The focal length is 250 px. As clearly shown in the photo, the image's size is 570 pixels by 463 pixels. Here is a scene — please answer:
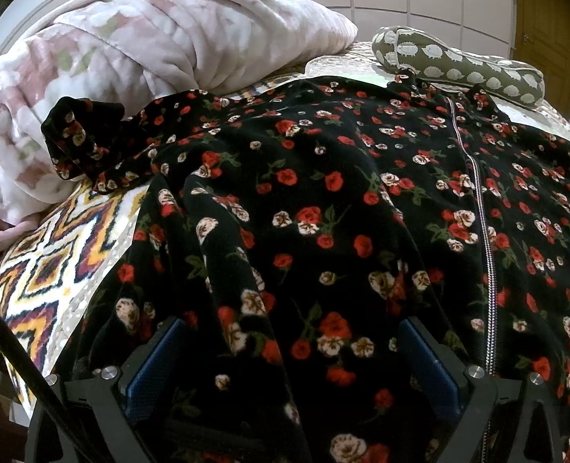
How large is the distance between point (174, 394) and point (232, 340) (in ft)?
0.146

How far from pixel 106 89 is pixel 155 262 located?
0.292 metres

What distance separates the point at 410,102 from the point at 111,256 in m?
0.353

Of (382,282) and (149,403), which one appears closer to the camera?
(149,403)

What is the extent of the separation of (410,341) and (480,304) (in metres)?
0.047

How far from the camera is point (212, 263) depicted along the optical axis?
0.098m

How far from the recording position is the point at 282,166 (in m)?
0.158

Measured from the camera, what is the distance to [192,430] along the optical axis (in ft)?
0.236

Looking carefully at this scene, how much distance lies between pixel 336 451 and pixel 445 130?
28.4 centimetres

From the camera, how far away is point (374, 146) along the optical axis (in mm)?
190

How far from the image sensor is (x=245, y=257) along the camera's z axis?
10.1 cm

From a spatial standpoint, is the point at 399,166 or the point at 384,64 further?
the point at 384,64

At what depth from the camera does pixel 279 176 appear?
0.154 m

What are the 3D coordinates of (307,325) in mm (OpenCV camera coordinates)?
(10, 42, 104)

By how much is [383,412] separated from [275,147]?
0.165m

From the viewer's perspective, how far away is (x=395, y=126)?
218 mm

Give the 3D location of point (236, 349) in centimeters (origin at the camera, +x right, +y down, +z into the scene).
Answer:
(-1.8, 4.2, 8.2)

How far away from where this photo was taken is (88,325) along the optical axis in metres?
0.091

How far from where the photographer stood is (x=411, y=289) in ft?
0.340

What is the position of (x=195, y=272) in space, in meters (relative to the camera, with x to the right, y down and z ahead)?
(-0.041, 0.018, 0.109)

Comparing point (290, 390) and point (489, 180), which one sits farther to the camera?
point (489, 180)

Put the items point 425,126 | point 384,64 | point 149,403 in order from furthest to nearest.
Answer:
point 384,64
point 425,126
point 149,403

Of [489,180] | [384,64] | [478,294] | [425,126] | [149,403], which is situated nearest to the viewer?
[149,403]
